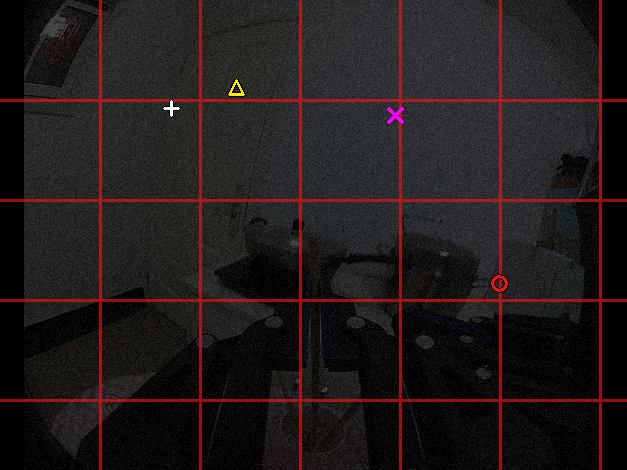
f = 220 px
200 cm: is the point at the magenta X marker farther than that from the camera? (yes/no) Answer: no
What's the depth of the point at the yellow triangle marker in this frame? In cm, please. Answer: 96 cm
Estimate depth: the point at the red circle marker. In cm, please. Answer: 68 cm
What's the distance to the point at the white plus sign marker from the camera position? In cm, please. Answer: 109 cm
